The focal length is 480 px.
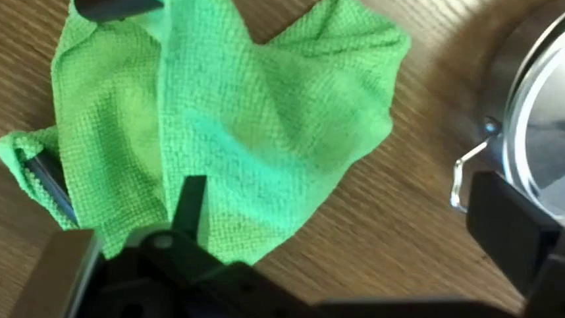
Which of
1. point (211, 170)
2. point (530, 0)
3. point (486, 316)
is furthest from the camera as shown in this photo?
point (530, 0)

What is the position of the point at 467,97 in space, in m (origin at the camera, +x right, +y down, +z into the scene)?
(0.081, -0.027, 0.215)

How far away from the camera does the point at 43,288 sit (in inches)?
3.77

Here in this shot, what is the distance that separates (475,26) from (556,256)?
0.421ft

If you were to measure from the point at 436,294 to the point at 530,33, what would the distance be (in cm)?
13.0

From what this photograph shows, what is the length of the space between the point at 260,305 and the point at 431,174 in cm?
15.6

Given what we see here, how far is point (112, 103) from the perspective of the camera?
18.2cm

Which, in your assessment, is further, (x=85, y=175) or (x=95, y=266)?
(x=85, y=175)

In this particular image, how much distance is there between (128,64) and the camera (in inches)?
7.18

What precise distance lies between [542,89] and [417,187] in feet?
0.219

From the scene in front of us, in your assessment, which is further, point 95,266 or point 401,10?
point 401,10

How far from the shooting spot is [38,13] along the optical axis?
0.182 meters

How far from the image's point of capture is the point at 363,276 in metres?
0.238

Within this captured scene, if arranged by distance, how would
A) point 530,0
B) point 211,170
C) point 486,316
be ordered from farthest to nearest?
point 530,0 > point 211,170 > point 486,316

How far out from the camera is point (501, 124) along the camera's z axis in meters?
0.191

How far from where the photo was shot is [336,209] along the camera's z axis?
0.736 ft

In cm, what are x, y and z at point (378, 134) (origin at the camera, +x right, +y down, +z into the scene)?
(3.9, -1.0, 20.1)

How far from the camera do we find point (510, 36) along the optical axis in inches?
8.00

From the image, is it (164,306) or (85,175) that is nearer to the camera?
(164,306)

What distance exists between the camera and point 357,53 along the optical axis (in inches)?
7.53

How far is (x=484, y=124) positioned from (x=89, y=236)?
16.7 centimetres

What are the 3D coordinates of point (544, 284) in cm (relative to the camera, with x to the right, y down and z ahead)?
(4.9, 2.4, 9.5)

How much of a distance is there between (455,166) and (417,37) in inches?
2.40
